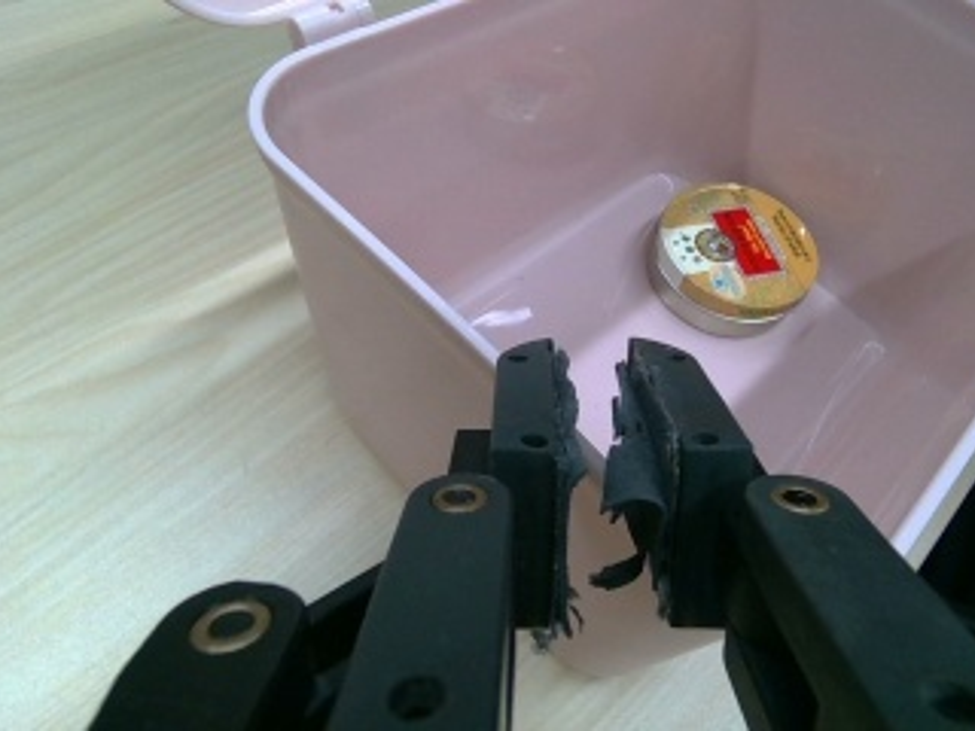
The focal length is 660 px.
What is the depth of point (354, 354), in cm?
18.3
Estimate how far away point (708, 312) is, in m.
0.273
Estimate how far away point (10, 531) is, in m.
0.206
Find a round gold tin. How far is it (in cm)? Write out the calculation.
Pixel: (735, 263)
Opposite edges: (672, 201), (782, 311)
Size in the image = √((782 - 672)² + (311 - 201)²) = 156 px
Physical size ≈ 6.8 cm
Distance from the camera = focal length · physical size / size in the image = 660 · 6.8 / 156 = 28.8 cm
